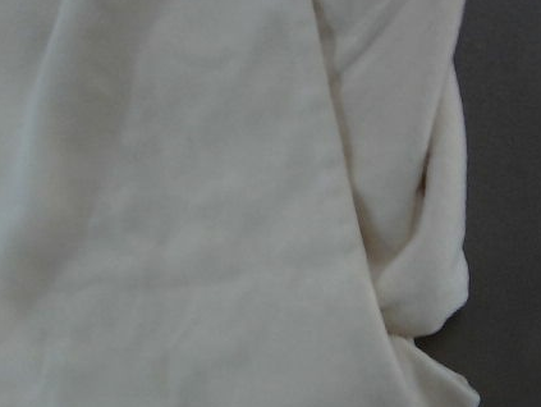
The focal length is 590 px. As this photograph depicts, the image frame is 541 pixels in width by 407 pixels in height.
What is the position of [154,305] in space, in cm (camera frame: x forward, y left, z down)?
(18.0, 3.5, 3.0)

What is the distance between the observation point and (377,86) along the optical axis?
15.7 cm

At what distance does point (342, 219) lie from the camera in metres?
0.159

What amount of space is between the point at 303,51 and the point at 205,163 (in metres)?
0.043

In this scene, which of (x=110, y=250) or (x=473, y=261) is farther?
(x=110, y=250)

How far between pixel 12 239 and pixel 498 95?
15.6 centimetres

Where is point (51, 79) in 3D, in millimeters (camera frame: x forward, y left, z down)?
(183, 66, -38)

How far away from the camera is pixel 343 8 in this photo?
0.158 meters

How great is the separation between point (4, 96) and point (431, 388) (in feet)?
0.512

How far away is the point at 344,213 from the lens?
0.159 meters

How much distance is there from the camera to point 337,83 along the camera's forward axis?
0.529 ft

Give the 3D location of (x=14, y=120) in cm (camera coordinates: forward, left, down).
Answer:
(19.2, 8.1, -2.6)

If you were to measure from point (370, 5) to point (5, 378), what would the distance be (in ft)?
0.530

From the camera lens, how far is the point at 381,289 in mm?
157

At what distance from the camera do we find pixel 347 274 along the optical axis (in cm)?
15.9

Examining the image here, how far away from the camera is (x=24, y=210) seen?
194mm

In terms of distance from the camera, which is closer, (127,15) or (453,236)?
(453,236)

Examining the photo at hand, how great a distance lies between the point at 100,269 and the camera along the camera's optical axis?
0.186 meters

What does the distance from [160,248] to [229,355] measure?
0.123 ft

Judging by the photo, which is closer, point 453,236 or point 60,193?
point 453,236

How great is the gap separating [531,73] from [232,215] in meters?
0.091
